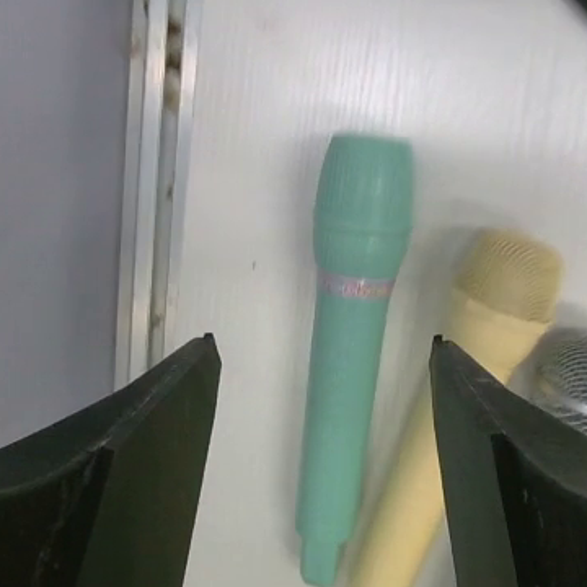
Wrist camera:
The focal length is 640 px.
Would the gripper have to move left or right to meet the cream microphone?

Right.

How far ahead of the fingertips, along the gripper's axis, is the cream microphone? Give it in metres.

0.091 metres.

